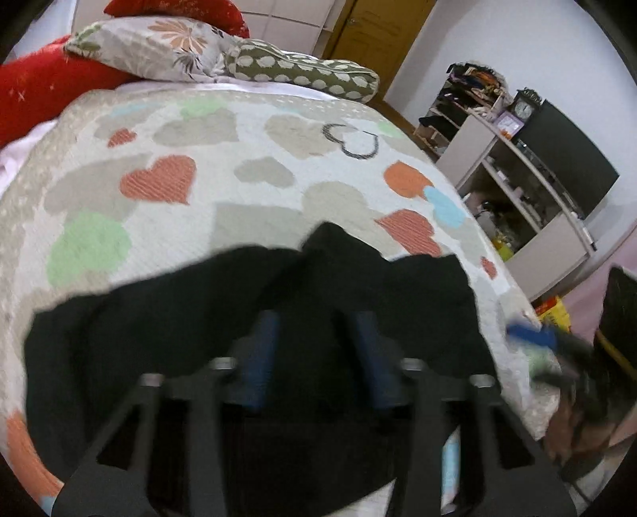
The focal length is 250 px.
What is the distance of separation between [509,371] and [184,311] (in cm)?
35.4

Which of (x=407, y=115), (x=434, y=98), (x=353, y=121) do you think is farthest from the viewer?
(x=407, y=115)

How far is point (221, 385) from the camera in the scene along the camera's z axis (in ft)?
0.213

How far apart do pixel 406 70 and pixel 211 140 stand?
10.204 feet

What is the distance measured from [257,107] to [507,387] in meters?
0.565

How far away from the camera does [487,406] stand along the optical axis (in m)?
0.051

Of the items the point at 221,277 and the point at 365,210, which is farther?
the point at 365,210

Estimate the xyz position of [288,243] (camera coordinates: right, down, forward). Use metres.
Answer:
(-0.025, -0.016, 0.221)

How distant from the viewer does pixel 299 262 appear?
18.0 cm

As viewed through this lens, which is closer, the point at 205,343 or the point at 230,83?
the point at 205,343

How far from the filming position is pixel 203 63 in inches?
15.31

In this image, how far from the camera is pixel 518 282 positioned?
1.072m

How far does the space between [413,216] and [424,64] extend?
2.883 metres

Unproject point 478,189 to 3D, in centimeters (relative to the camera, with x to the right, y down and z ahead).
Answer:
(115.0, -49.9, 140.3)

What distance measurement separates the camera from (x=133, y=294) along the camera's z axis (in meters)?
0.122

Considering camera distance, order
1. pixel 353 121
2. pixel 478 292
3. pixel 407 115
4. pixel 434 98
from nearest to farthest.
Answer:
pixel 478 292, pixel 353 121, pixel 434 98, pixel 407 115

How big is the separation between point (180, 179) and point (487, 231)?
5.239 ft

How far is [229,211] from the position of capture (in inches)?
8.68

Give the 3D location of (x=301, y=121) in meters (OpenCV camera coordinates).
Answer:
(-0.023, -0.238, 0.371)

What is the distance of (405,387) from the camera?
0.211ft

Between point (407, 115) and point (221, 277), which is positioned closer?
point (221, 277)

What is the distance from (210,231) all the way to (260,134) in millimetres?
197

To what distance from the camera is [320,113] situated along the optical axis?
0.442 m
